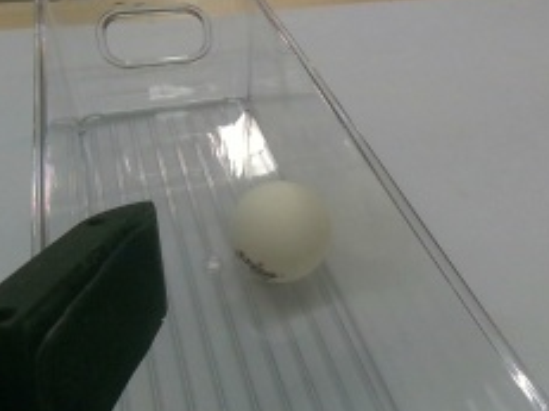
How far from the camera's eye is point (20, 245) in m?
0.237

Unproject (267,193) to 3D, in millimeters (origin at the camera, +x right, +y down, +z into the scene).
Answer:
(-2, -5, 204)

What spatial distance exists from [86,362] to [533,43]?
0.426 m

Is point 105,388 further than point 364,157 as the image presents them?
No

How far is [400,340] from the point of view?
202mm

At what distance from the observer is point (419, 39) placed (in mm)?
387

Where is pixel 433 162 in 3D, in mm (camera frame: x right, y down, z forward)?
(90, -24, 282)

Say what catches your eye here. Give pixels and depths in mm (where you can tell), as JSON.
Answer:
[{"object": "cream-white ball", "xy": [281, 231], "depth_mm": 196}, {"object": "clear bin", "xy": [136, 36]}]

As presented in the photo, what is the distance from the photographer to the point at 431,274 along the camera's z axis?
13.9 centimetres

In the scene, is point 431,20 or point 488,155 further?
point 431,20

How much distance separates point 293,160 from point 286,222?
8.9 cm

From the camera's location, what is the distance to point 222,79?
31.1cm

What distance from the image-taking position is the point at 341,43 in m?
0.377

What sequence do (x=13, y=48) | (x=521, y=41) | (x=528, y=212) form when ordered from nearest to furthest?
(x=528, y=212) < (x=13, y=48) < (x=521, y=41)

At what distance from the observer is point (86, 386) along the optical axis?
7.2cm

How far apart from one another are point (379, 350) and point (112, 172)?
0.518 feet

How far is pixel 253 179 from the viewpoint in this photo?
26.9 centimetres

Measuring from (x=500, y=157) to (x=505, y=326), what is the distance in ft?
0.388
